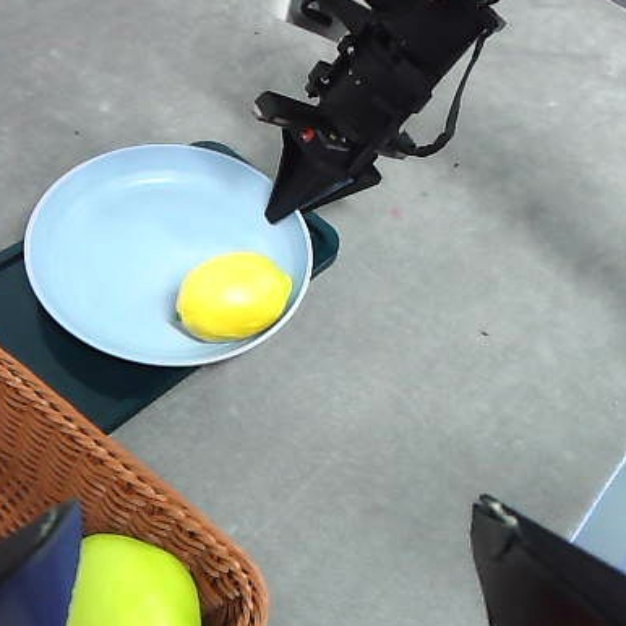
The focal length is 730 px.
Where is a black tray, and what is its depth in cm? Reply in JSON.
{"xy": [75, 365], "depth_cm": 49.7}
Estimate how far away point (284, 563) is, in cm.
44.2
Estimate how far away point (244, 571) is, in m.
0.375
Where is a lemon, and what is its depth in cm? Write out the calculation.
Location: (234, 297)
Edges: (177, 296), (289, 296)
Span in the image = 289 − 177 = 112 px
Physical span ≈ 7.6 cm
Depth = focal length × physical span / span in the image = 730 × 7.6 / 112 = 49.5 cm
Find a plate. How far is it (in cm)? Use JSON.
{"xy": [120, 227], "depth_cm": 56.9}
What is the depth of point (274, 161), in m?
0.639
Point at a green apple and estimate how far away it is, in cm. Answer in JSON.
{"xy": [130, 618], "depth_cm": 33.3}
